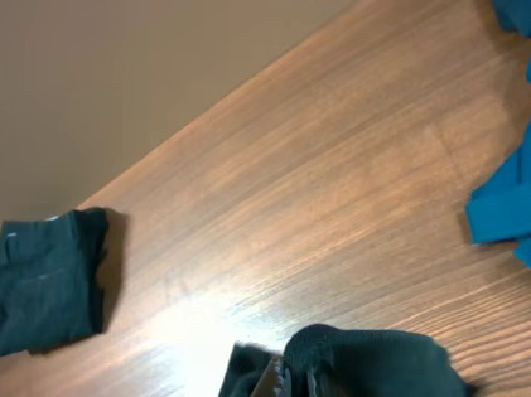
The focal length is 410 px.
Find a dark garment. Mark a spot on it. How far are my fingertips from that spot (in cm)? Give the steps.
Where the fingertips would meet: pixel (305, 376), depth ≈ 9.5 cm
Dark garment: pixel (34, 265), depth ≈ 74.9 cm
Ahead = object depth - fingertip depth = 74.9 - 9.5 = 65.4 cm
Right of the fingertips ≈ -50.0 cm
Down from the fingertips ≈ 3.8 cm
Distance = √(ahead² + right² + down²) = √(65.4² + (-50.0)² + 3.8²) = 82.4 cm
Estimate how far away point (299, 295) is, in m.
0.551
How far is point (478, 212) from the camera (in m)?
0.449
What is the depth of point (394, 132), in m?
0.561
